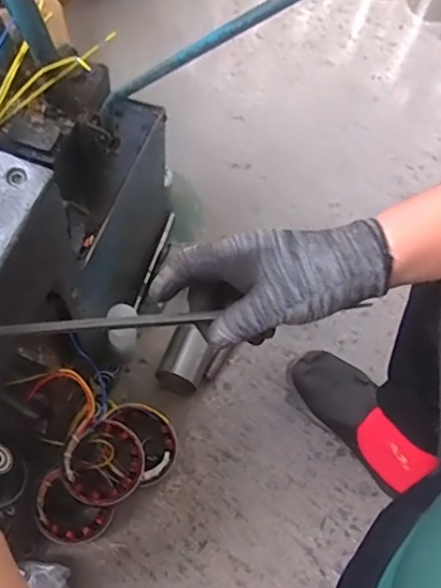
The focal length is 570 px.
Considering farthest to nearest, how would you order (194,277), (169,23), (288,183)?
(169,23) > (288,183) > (194,277)

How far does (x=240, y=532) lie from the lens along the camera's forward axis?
0.794 m

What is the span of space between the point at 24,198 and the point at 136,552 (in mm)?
528

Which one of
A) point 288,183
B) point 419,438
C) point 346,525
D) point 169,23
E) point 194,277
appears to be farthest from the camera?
point 169,23

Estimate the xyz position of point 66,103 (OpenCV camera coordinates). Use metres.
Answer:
(-0.182, -0.218, 0.676)

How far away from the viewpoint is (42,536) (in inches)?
29.37

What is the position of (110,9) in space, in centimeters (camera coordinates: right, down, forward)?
(-25.1, -61.5, 132.2)

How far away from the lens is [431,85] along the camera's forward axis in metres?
1.251

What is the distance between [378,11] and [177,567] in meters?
1.204

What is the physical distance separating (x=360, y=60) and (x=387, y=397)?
2.681ft

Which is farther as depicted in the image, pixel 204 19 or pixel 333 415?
pixel 204 19

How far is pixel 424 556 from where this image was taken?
35.9 centimetres

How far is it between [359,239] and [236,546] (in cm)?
54.2

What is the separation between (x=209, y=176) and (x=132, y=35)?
0.429 m

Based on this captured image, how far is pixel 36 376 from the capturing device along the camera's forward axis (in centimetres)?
77.2

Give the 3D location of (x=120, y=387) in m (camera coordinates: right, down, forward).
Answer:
(-0.161, 0.152, 0.881)

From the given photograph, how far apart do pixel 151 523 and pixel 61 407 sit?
0.218 meters

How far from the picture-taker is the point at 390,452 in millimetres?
779

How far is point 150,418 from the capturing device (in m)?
0.818

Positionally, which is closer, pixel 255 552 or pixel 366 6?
pixel 255 552

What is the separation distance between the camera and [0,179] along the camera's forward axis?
1.702 feet

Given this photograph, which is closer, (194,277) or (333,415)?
(194,277)

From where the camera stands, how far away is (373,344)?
96.1 centimetres
